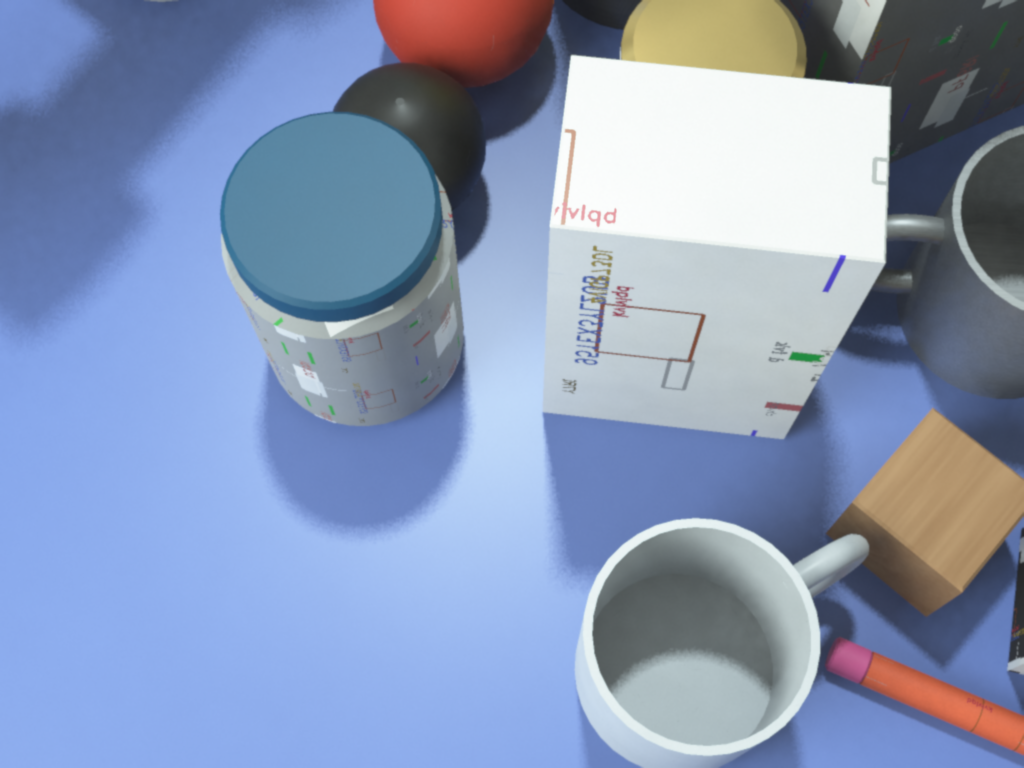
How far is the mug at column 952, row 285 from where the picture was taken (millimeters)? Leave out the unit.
524
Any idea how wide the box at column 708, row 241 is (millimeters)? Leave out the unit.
99
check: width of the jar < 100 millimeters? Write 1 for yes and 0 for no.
1
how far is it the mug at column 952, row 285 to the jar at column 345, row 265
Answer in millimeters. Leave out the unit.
230
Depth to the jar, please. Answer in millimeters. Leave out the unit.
464
